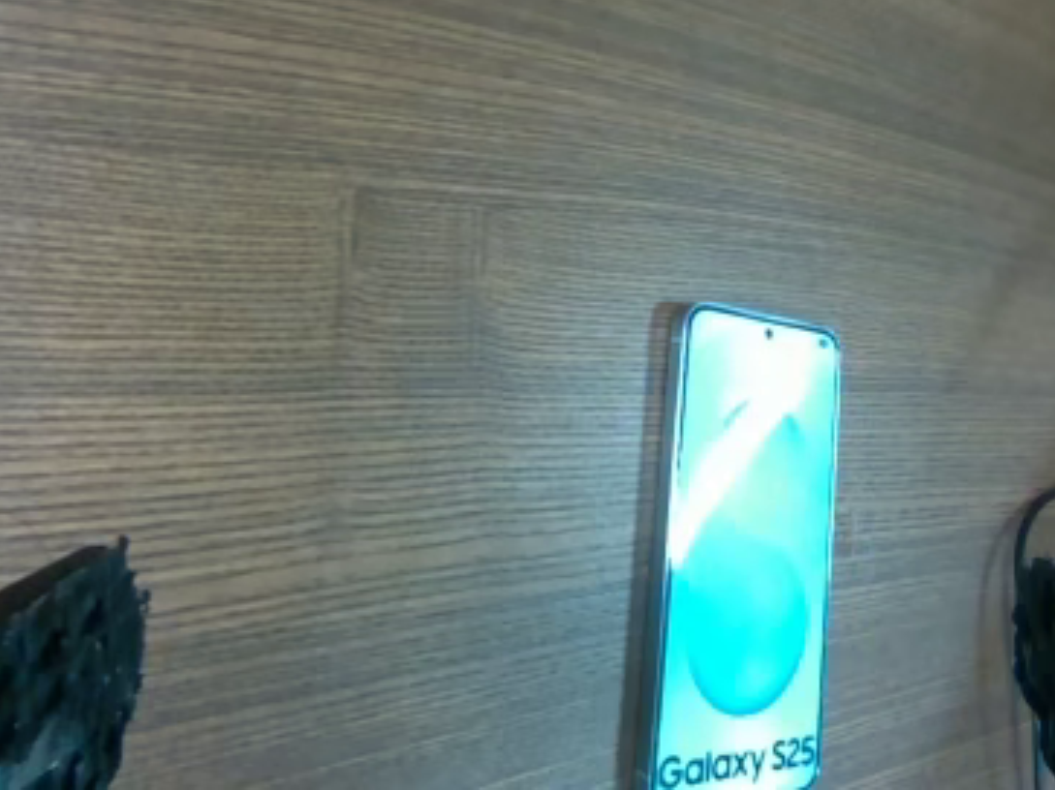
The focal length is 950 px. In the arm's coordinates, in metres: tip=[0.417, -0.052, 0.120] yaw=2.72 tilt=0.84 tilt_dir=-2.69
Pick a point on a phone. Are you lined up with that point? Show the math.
Phone: pixel (754, 379)
Where the gripper would land if lowered straight down: (224, 500)
Gap right in the picture: about 0.154 m
Gap up in the picture: about 0.031 m
Picture right, in the arm's axes = (cos(yaw), sin(yaw)) = (cos(2.72), sin(2.72)) = (-0.912, 0.409)
Picture up, in the arm's axes = (-sin(yaw), cos(yaw)) = (-0.409, -0.912)
Move = gap right * picture right + gap up * picture up = 0.154 * (-0.912, 0.409) + 0.031 * (-0.409, -0.912) = (-0.153, 0.035) m
New position = tip + move = (0.417, -0.052) + (-0.153, 0.035) = (0.264, -0.017) m
Length of the move = sqrt((-0.153)^2 + 0.035^2) = 0.157 m
Lined up (within 0.02 m)? 0.157 >= 0.02, so no
